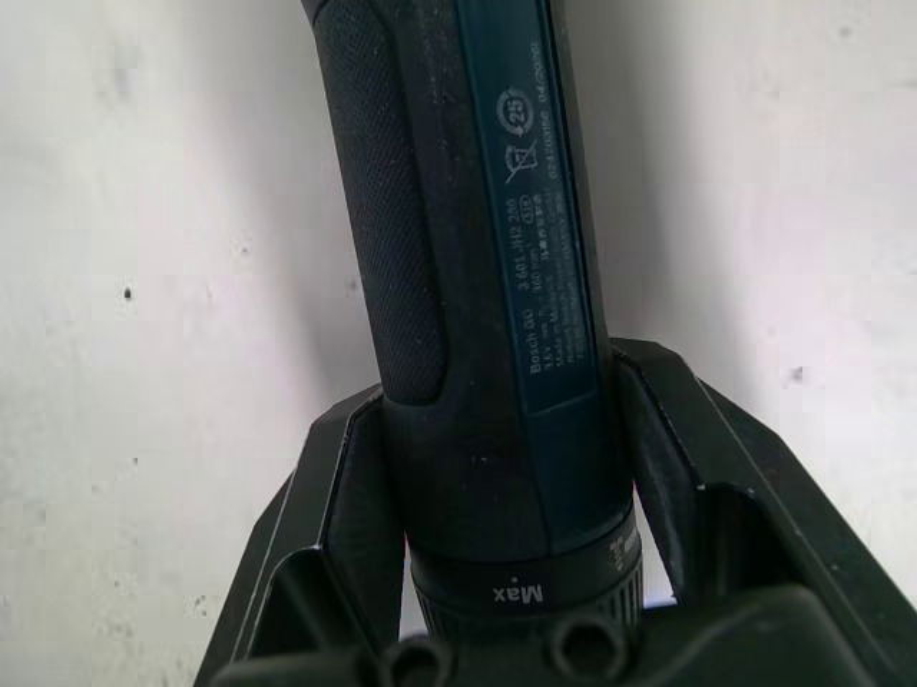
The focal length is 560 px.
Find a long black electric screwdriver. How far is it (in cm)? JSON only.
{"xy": [450, 92], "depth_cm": 6.5}
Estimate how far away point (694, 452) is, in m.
0.063
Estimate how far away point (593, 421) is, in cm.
7.5
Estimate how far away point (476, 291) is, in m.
0.069
